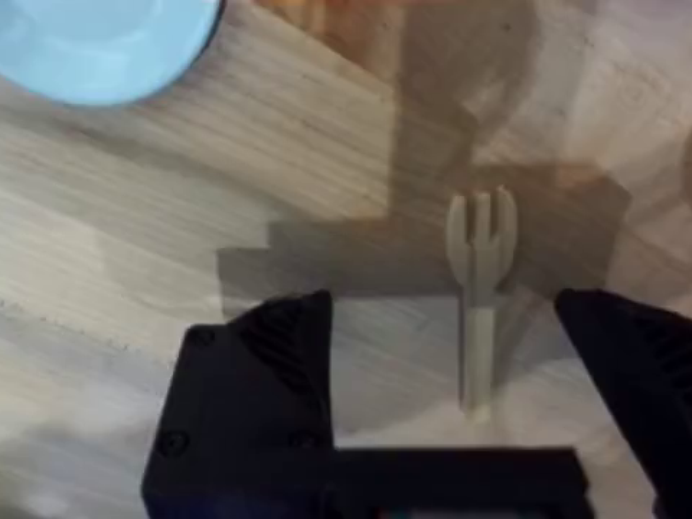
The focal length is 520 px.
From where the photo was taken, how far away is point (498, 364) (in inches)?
9.06

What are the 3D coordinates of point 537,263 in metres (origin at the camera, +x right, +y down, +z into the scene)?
(0.074, 0.001, 0.206)

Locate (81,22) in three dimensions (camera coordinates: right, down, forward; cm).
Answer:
(-7.5, -6.7, 14.6)

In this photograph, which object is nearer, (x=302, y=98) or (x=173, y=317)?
(x=302, y=98)

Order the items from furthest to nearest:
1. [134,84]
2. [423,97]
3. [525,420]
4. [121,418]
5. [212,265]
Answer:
[525,420] → [121,418] → [212,265] → [423,97] → [134,84]

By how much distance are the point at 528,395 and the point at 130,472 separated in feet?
0.62

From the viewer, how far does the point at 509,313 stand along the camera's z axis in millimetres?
217

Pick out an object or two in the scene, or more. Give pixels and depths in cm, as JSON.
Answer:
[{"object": "wooden fork", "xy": [479, 296], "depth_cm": 21.1}]

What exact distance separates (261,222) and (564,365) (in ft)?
0.48

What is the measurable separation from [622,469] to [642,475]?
1.4 centimetres

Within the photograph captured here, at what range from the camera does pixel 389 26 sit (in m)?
0.16

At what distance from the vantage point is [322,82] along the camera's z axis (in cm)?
16.6

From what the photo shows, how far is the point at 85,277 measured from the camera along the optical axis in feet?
0.63

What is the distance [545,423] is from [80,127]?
0.23 metres

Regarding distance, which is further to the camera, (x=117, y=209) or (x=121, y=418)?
(x=121, y=418)

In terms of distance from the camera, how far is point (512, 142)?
0.594 feet

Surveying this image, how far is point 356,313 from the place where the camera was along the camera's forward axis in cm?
21.1

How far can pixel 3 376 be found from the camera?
0.690 ft
